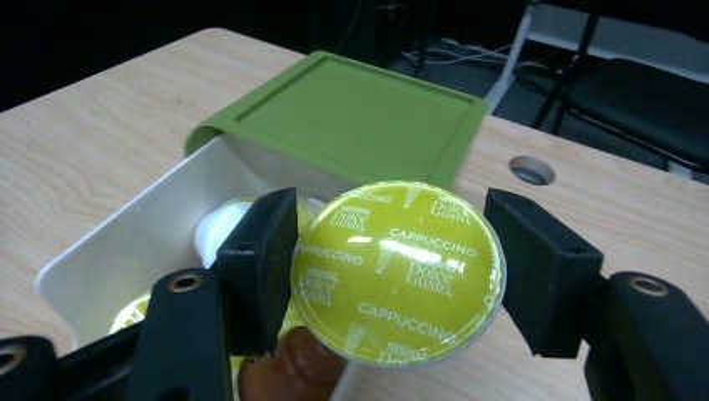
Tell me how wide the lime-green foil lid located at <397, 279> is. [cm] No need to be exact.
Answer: Around 5cm across.
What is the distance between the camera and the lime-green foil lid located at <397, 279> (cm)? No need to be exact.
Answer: It's about 8cm away.
